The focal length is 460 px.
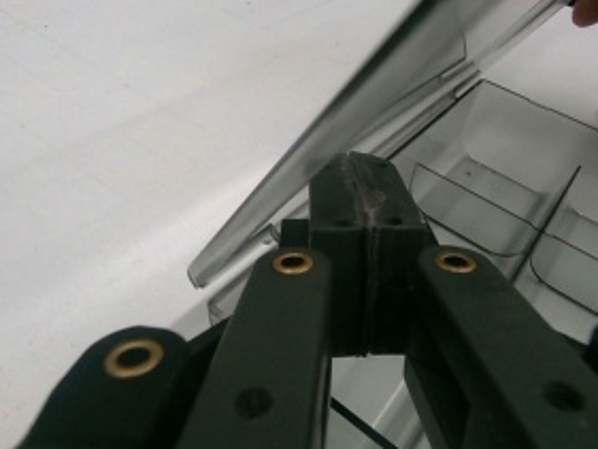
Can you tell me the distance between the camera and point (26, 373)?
0.151 metres

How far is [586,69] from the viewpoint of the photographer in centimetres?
35.5

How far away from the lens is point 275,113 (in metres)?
0.266

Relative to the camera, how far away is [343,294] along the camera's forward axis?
0.262 ft

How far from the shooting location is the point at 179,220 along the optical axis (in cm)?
20.3

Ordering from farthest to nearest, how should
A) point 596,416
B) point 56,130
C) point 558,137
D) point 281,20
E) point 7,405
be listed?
point 281,20, point 56,130, point 558,137, point 7,405, point 596,416

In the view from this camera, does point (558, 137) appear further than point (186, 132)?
No

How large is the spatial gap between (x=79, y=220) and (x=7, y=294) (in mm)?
41

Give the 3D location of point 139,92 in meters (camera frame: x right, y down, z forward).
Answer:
(-0.091, -0.076, 0.269)

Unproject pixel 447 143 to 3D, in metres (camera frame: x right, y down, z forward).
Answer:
(0.080, -0.043, 0.242)

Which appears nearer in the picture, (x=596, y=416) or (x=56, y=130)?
(x=596, y=416)

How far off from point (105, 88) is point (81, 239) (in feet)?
0.383

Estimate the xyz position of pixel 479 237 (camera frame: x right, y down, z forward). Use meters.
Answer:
(0.084, 0.006, 0.210)

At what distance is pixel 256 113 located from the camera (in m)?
0.265

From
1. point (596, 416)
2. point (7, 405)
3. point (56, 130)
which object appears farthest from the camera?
point (56, 130)

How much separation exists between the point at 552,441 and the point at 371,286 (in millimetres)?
40

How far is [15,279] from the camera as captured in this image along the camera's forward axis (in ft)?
0.574

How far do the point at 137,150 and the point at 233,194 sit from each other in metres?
0.056

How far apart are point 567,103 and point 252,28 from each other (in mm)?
231

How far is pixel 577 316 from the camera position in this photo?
0.600 ft

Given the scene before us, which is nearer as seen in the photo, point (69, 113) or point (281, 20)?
point (69, 113)

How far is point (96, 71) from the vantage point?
280 millimetres

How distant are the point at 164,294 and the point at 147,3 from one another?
271 mm
